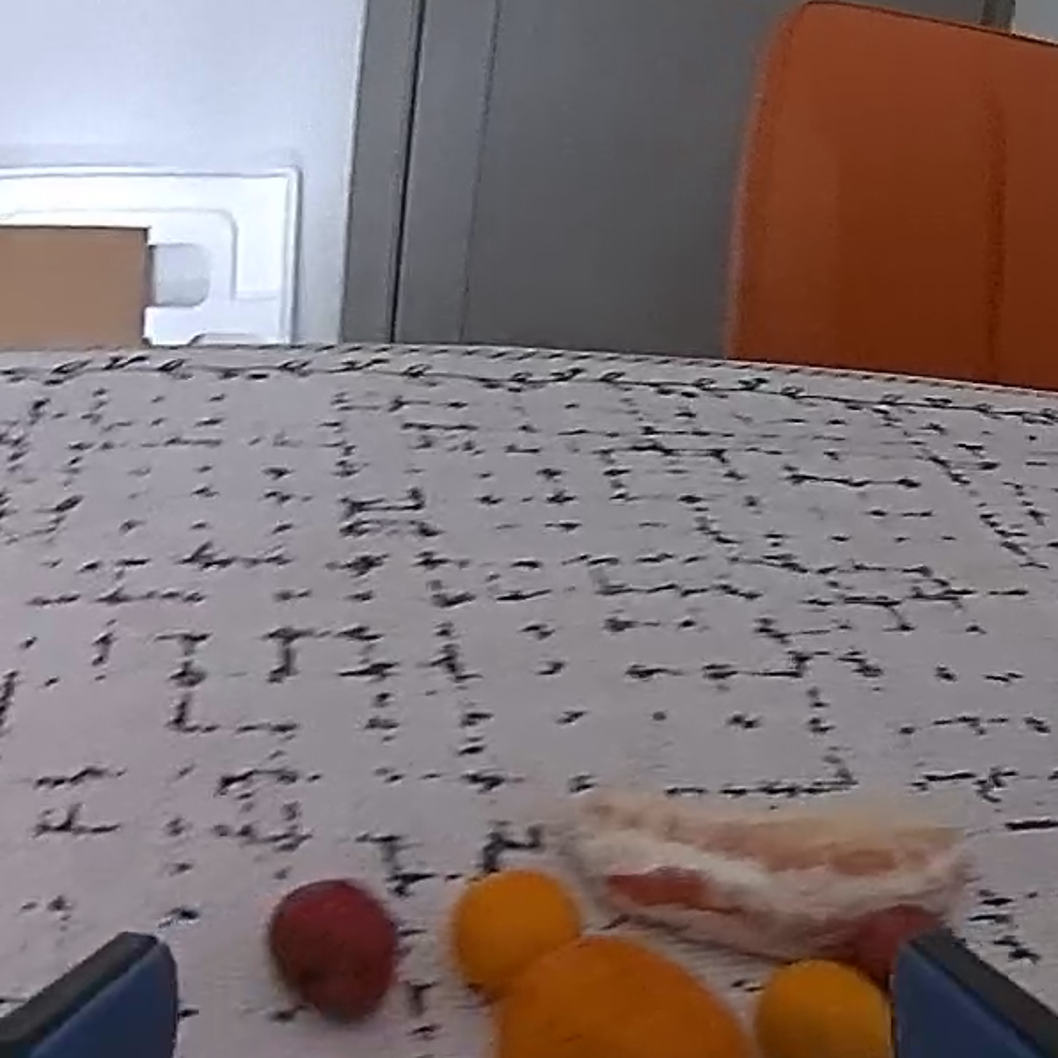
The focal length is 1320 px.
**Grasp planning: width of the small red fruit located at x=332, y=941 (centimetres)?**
Maybe 2.5 cm.

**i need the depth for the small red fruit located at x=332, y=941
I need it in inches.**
I'd estimate 8.8 in.

